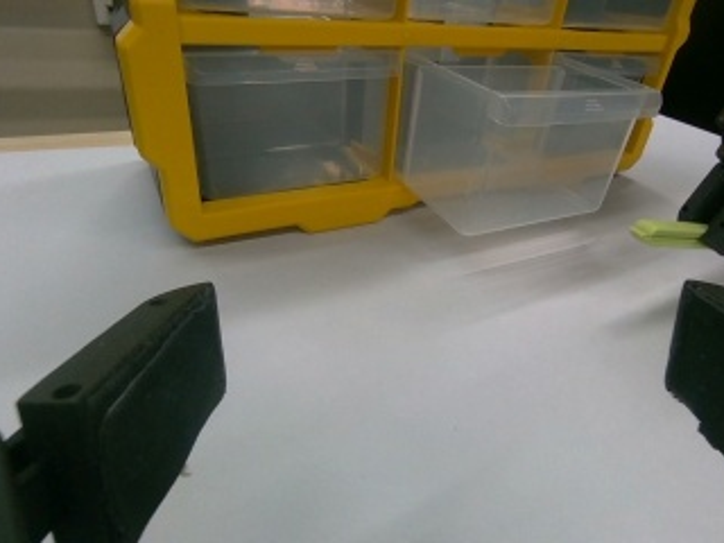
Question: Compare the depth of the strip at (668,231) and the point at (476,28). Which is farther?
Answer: the point at (476,28)

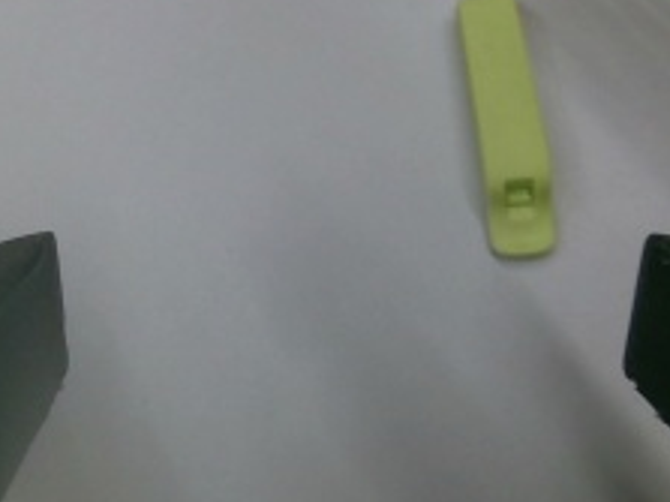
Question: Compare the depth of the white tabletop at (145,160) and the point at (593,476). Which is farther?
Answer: the white tabletop at (145,160)

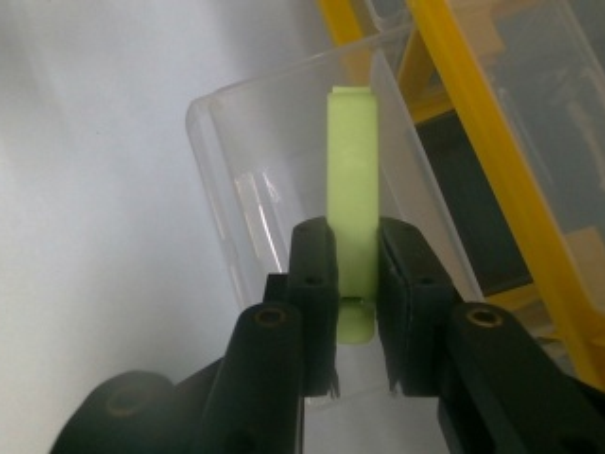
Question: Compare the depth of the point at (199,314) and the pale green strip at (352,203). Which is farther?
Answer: the point at (199,314)

